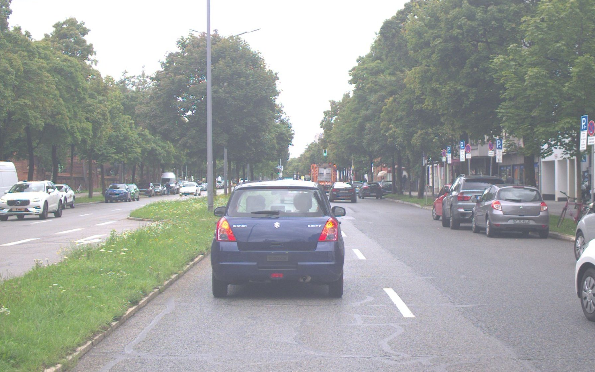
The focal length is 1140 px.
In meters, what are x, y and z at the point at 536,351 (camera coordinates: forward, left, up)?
(10.26, -2.15, -1.49)

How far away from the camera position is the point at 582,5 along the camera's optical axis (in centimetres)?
3246

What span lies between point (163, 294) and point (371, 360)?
204 inches

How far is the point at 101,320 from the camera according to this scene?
1076 centimetres

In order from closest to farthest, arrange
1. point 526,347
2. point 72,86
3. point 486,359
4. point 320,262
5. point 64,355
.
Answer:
point 64,355
point 486,359
point 526,347
point 320,262
point 72,86

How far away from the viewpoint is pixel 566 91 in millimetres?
33202

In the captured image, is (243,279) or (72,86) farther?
(72,86)

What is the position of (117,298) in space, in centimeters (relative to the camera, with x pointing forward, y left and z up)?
(1249, 199, -123)

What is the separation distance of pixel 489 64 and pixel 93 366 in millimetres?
31574

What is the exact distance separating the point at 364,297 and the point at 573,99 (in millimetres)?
20851

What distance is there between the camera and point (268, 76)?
5674cm

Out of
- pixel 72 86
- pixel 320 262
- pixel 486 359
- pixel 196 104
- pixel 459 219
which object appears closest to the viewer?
pixel 486 359

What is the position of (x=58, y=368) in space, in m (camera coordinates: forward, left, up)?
(8.54, 1.80, -1.36)

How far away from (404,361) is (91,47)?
72.7 metres

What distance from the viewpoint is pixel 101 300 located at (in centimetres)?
1203

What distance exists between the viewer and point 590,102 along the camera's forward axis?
32.6m

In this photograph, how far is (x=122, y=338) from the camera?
36.0ft

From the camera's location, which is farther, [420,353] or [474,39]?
[474,39]

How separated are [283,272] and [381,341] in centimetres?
296

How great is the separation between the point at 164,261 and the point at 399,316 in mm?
5461

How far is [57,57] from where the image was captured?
72.6m

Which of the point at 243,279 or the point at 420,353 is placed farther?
the point at 243,279

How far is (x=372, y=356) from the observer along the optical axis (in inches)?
392
